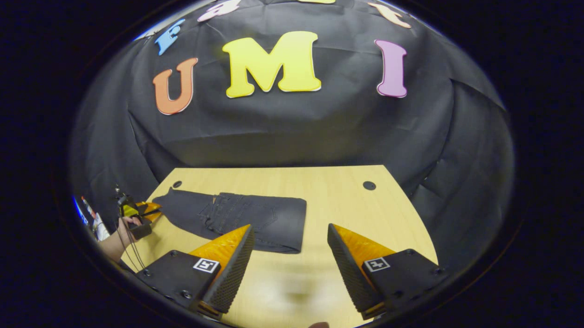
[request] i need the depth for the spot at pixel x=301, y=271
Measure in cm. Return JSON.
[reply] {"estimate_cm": 27.1}
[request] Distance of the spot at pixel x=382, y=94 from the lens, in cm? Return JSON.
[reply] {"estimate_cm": 44.7}
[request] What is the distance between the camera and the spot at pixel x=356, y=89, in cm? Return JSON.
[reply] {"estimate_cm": 45.0}
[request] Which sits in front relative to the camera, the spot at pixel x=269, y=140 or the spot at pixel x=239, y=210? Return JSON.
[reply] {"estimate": "spot at pixel x=239, y=210"}
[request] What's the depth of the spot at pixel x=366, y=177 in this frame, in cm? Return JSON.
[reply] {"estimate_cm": 57.7}
